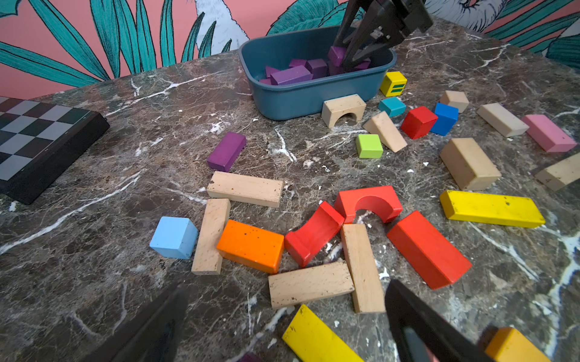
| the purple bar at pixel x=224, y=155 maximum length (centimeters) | 6.1 |
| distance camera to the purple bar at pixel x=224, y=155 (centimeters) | 27.6 |
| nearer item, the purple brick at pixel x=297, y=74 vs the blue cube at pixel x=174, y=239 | blue cube |
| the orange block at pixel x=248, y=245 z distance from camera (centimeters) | 19.0 |
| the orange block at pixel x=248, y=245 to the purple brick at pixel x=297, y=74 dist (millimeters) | 262 |
